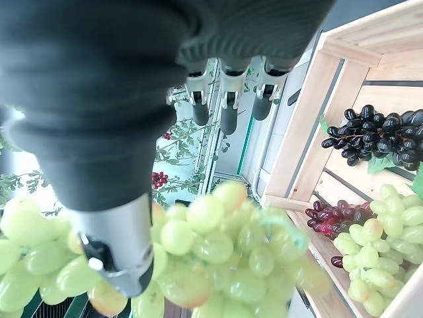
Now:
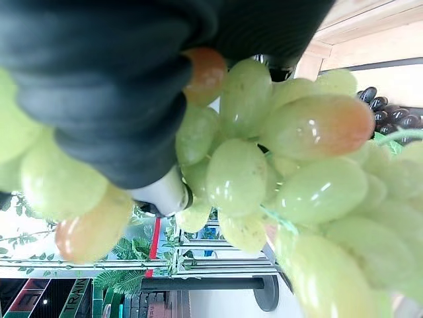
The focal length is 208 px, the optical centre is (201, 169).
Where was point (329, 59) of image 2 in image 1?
[377, 69]
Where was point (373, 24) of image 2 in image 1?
out of view
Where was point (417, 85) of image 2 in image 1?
out of view
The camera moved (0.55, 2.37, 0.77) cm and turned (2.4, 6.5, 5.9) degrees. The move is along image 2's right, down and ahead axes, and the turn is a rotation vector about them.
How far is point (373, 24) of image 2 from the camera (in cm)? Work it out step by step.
Same point in image 1: out of view, so can't triangulate
Depth ~ 34.2 cm
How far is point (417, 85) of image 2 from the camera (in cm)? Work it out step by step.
Same point in image 1: out of view, so can't triangulate
Depth ~ 30.1 cm
